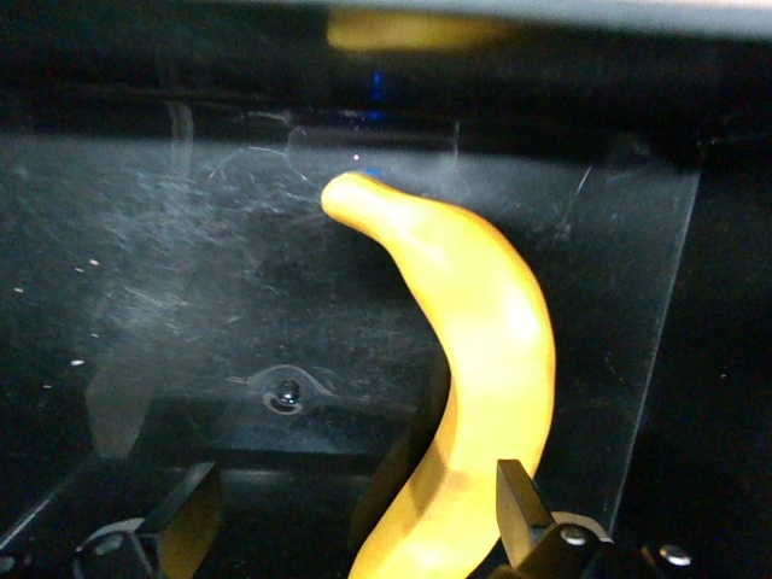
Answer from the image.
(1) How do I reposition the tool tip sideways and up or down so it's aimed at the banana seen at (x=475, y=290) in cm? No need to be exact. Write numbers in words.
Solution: Right by four centimetres, up by six centimetres
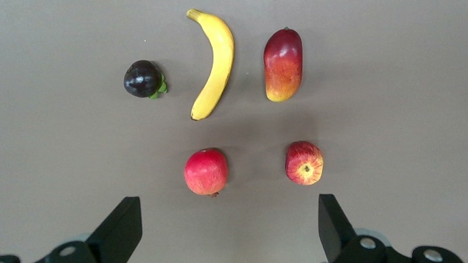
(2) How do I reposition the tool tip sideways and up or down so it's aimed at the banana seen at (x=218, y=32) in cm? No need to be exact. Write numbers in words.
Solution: Left by four centimetres, up by twelve centimetres
